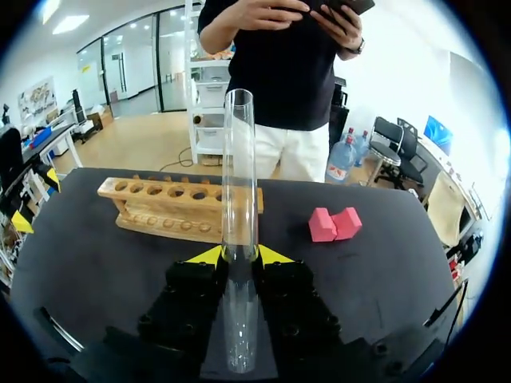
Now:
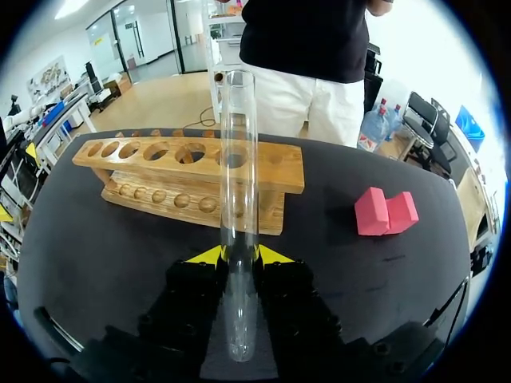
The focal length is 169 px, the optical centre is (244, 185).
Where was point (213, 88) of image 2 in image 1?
[192, 129]
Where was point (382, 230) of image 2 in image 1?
[330, 237]
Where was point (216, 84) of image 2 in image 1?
[195, 126]
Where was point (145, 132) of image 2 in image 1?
[145, 173]
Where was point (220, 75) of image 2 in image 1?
[198, 118]
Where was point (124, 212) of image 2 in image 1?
[138, 236]
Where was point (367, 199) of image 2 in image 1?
[315, 217]
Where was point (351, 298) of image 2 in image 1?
[314, 284]
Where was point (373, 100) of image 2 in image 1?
[340, 131]
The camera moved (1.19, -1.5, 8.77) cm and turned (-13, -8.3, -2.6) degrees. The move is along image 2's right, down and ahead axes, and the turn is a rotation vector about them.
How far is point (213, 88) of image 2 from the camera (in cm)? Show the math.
Same point in image 1: (192, 129)
Lens distortion: too large to triangulate
Depth ≈ 123.2 cm
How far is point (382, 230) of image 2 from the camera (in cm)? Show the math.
Same point in image 1: (330, 237)
Lens distortion: too large to triangulate
Depth ≈ 14.0 cm
